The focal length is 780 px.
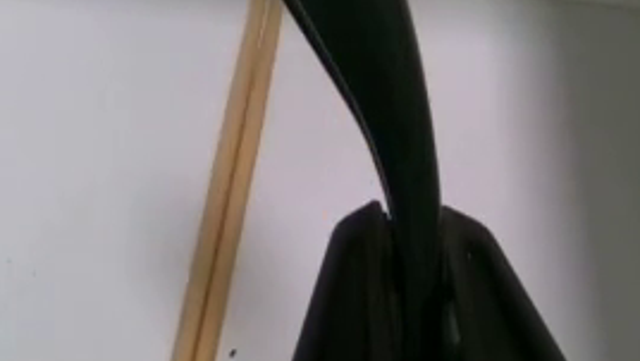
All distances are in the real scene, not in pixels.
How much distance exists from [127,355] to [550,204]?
0.168 metres

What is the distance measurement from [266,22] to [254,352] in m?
0.119

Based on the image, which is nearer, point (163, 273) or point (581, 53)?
point (163, 273)

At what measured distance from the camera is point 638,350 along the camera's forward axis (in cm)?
29.4

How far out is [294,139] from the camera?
0.924 feet

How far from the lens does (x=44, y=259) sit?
249mm

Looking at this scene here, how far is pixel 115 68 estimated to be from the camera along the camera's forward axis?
0.273 metres

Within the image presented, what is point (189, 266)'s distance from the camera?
0.260 meters

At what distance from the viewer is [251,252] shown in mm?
267

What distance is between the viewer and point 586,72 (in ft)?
1.053

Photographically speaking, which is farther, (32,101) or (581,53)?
(581,53)

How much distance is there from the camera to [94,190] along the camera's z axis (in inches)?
10.24

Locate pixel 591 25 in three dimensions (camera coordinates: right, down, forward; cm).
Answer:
(11.3, -6.4, 32.8)

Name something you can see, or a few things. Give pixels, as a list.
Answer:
- spoon (342, 1)

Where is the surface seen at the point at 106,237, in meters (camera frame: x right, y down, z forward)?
(-0.070, 0.019, 0.257)

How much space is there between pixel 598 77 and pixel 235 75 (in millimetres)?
150

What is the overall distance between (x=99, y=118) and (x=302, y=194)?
2.87 inches
